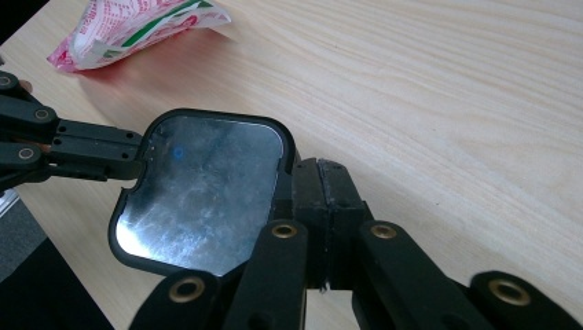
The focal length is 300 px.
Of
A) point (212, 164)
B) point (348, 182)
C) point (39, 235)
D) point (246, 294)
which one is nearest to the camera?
point (246, 294)

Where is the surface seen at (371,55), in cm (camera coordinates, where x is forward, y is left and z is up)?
(24.0, -6.5, 8.8)

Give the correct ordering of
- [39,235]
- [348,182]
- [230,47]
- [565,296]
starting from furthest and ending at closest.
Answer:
1. [39,235]
2. [230,47]
3. [565,296]
4. [348,182]

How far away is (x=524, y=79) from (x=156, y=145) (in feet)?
0.784

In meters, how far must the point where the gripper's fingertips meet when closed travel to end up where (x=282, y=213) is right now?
0.030

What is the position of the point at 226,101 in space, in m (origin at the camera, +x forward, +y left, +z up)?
(0.258, 0.056, 0.055)

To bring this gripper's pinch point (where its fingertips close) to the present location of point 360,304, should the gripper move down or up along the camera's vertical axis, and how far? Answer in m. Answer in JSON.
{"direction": "down", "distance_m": 0.028}

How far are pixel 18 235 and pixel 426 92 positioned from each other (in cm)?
135.9

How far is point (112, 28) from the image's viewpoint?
0.878 ft

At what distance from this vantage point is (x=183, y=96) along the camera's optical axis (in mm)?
271

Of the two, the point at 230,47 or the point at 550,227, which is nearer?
the point at 550,227

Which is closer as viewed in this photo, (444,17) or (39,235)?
(444,17)

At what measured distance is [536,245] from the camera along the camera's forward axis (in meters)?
0.168

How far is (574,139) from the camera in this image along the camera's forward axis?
18.4cm

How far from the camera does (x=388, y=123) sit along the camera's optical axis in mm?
216

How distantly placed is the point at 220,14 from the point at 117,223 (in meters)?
0.196

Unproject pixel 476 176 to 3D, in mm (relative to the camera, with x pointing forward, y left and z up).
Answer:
(189, -118, -8)

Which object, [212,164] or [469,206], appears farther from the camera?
[469,206]

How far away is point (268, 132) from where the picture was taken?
12.9 centimetres

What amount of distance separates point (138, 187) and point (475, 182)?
19.3 cm

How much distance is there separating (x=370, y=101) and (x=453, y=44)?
0.077 meters

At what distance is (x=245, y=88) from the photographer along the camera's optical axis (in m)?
0.258

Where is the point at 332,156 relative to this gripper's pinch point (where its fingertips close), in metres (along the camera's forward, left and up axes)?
(0.105, -0.021, 0.013)

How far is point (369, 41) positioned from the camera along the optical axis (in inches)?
9.67

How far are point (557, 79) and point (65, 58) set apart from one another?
439 mm

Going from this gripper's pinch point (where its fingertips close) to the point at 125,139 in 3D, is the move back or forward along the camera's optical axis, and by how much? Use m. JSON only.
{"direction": "forward", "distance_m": 0.037}

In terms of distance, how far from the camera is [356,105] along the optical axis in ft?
0.746
